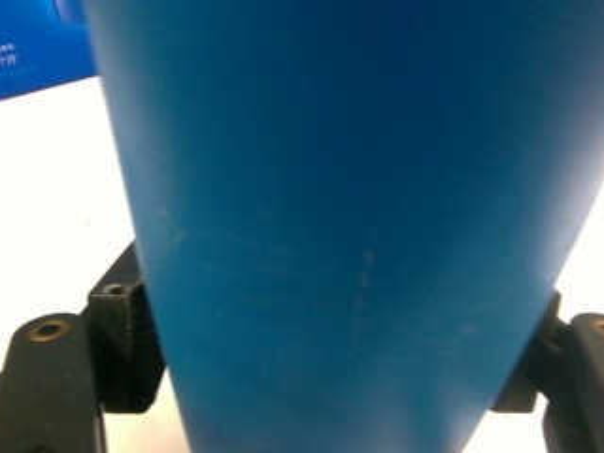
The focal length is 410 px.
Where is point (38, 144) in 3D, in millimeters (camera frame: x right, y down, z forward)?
(-183, -57, 268)

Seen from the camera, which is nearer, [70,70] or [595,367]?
[595,367]

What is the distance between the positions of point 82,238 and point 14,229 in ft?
0.130

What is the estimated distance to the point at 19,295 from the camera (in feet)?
0.566

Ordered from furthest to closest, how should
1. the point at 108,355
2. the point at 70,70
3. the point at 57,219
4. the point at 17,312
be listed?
the point at 70,70
the point at 57,219
the point at 17,312
the point at 108,355

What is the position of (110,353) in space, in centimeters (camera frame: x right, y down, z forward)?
(-3.4, 2.3, 7.1)

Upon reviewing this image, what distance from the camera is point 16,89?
320 mm

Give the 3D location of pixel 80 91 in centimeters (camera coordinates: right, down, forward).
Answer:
(-19.1, -11.6, 33.5)

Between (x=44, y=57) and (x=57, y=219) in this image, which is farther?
(x=44, y=57)

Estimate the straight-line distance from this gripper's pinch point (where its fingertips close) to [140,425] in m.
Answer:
0.082

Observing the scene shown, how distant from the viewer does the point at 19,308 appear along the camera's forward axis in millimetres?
167

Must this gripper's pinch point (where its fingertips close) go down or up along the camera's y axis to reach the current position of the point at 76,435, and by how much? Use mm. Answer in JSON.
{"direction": "down", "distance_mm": 19}

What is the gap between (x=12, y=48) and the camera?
0.303 meters

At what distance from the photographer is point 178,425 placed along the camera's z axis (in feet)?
0.449

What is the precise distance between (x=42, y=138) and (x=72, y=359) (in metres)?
0.274

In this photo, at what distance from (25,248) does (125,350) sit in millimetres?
165

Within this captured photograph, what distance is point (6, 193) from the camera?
22.6cm

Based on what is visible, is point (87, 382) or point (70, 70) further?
point (70, 70)

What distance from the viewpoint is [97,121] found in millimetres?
294

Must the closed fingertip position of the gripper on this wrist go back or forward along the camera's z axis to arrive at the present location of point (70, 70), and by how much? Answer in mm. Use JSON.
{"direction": "forward", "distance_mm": 229}

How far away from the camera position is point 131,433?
13.3 centimetres

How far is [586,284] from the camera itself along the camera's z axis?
19.8cm

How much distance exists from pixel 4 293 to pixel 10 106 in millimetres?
212

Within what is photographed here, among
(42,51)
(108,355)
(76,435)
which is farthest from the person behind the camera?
(42,51)

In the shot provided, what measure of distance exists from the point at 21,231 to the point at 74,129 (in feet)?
0.367

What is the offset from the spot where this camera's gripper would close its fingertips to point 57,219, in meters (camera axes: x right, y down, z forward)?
(-0.131, -0.010, 0.099)
